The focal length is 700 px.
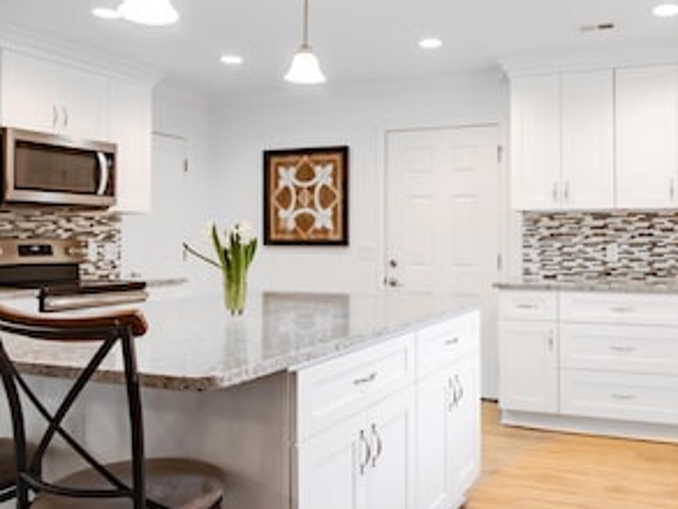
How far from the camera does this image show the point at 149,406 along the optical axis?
190 cm

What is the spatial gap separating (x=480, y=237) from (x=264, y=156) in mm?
1922

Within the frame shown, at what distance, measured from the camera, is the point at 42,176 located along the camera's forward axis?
4.05m

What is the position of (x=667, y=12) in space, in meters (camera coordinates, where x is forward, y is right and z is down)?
(3.42, 1.72, -1.26)

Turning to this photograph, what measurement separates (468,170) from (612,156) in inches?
43.8

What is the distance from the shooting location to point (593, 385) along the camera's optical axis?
13.3ft

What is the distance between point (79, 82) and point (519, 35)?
2.65 metres

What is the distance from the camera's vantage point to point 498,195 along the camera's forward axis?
16.1 ft

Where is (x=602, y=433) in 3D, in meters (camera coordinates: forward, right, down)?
(4.10, 1.59, 1.07)

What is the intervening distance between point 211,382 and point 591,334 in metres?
3.14

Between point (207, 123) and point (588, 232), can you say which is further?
point (207, 123)

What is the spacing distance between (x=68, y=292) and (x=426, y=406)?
2.31 meters

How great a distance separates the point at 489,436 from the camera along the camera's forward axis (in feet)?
13.6

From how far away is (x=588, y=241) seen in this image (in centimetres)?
458

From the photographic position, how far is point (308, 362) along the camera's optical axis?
1.77 m

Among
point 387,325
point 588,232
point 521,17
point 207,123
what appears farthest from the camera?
point 207,123

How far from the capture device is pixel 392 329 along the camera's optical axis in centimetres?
214

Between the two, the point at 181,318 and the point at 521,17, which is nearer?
the point at 181,318

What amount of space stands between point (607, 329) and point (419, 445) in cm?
202

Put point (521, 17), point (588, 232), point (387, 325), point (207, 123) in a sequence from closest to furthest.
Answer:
point (387, 325) → point (521, 17) → point (588, 232) → point (207, 123)

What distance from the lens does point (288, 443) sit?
1.74m

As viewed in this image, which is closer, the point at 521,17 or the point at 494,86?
the point at 521,17

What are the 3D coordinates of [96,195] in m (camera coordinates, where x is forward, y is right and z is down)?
(4.35, -1.41, -0.36)
